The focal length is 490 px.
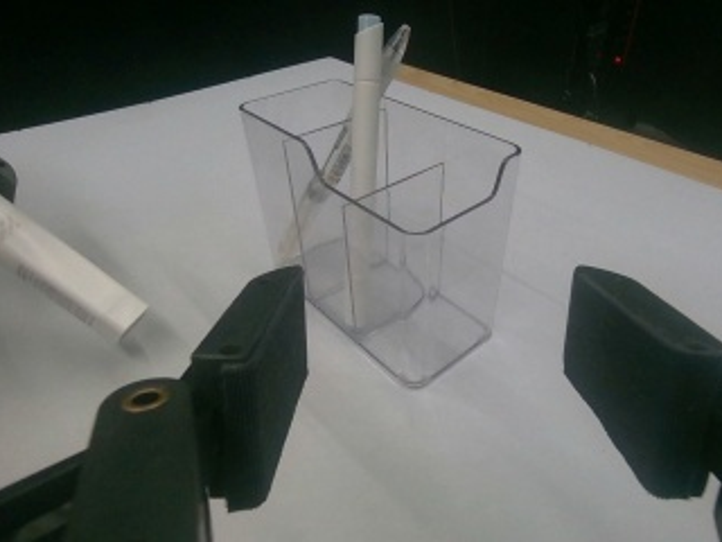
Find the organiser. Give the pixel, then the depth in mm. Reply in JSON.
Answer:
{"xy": [391, 238], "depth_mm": 181}

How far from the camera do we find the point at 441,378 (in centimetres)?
23.1

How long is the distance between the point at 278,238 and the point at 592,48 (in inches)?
76.41

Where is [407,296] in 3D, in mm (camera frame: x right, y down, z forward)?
(18, 10, 192)

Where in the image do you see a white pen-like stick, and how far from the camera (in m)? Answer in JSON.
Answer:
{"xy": [362, 125], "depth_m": 0.233}

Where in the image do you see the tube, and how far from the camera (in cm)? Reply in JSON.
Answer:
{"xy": [50, 267], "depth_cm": 22.8}

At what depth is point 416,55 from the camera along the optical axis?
1.35 meters

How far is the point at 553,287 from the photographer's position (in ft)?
0.91

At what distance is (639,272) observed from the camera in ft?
0.94

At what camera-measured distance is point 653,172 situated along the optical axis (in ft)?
1.25

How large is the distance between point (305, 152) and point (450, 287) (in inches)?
3.22

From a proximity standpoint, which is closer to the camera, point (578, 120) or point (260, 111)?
point (260, 111)

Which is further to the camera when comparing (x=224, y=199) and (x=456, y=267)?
(x=224, y=199)

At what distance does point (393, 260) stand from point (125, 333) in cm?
13.7

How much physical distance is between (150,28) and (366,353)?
2.058ft

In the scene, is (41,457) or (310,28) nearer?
(41,457)

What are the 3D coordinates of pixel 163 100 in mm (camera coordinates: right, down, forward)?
(-222, -192, 561)

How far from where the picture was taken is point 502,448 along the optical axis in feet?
0.66

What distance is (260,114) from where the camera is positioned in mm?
249

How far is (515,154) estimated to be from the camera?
0.19 meters
